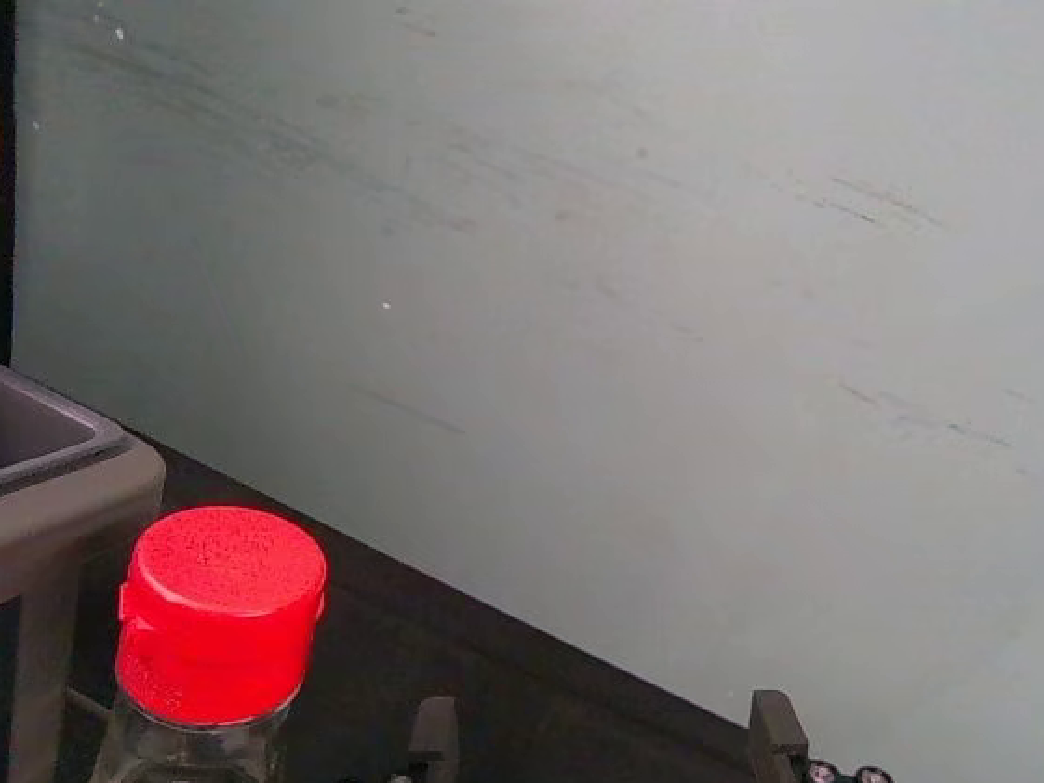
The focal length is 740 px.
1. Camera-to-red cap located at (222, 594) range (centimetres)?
10.3 centimetres
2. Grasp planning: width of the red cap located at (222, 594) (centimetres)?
2.7 centimetres
